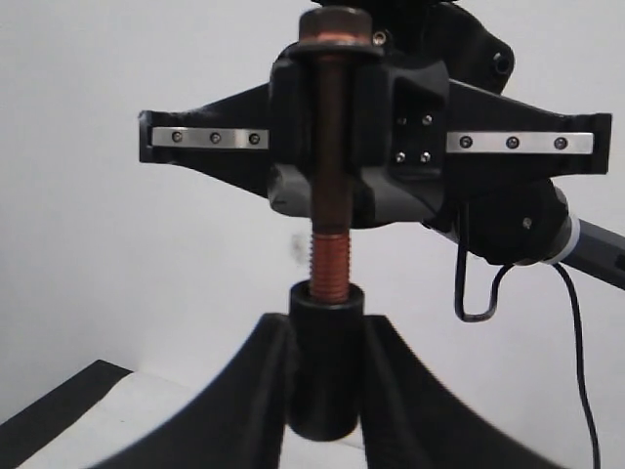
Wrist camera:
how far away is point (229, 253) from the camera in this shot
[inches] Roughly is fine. It's about 30in away.
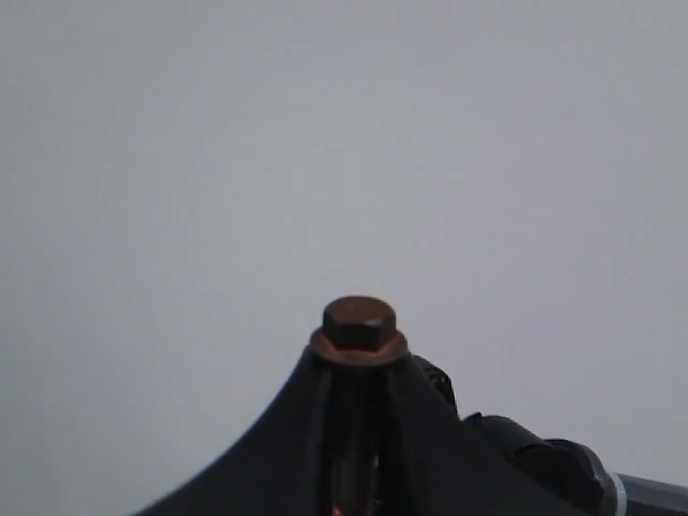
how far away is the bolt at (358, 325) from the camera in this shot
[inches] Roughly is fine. It's about 4in away.
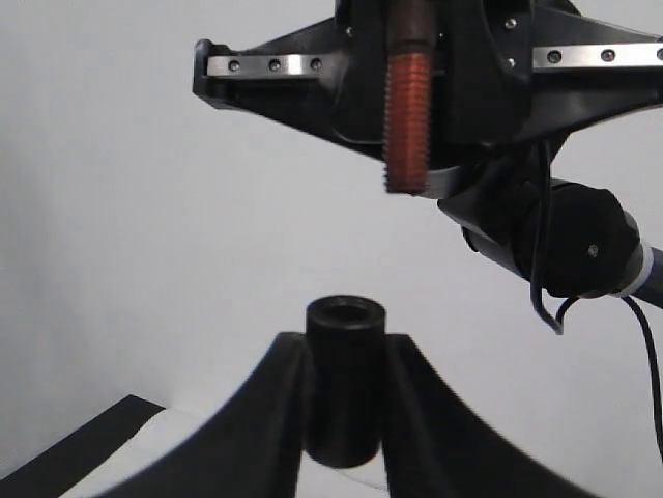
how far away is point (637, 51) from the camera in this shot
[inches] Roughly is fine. It's about 6in away.
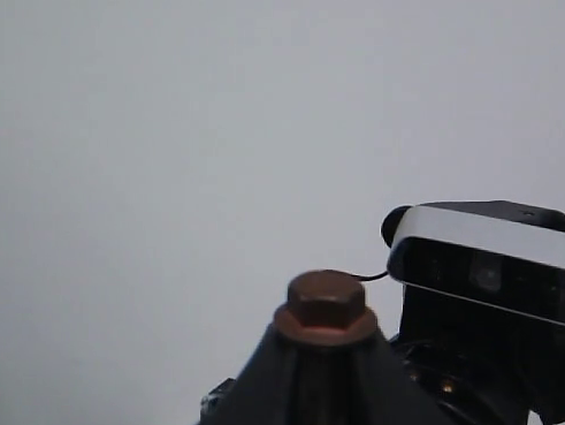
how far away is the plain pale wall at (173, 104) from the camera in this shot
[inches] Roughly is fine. It's about 28in away.
